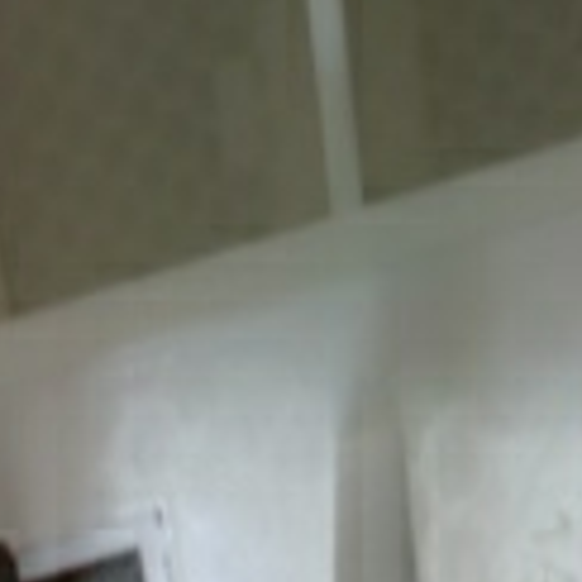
> Is the point at 217,40 less than 5.7 cm out from the lens?
nope
> What's the spatial distance between the point at 250,536 and the point at 245,116?
5.7 cm
> Looking at this photo, what's the depth of the point at 236,450?
8.7 cm
> How far off is the point at 245,116 from whoever took this picture?
13.5 cm
